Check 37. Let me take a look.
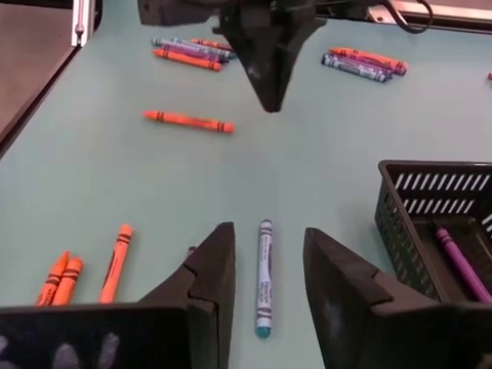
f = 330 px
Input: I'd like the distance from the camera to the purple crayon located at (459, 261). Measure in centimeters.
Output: 24 centimeters
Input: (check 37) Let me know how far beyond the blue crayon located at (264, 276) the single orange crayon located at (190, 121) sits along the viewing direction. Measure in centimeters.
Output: 10 centimeters
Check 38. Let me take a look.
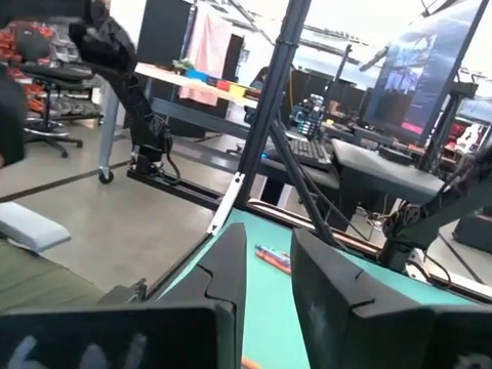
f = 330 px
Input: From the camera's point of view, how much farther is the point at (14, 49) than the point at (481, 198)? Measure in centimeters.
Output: 236 centimeters
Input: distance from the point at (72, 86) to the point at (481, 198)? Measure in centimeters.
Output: 352 centimeters
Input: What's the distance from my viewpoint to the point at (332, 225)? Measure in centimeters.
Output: 108 centimeters
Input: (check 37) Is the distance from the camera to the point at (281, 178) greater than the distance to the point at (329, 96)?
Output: nope
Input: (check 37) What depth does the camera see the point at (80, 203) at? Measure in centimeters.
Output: 25 centimeters
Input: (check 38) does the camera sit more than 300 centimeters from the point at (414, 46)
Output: nope
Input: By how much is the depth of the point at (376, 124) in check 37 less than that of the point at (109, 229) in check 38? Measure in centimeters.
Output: 166 centimeters
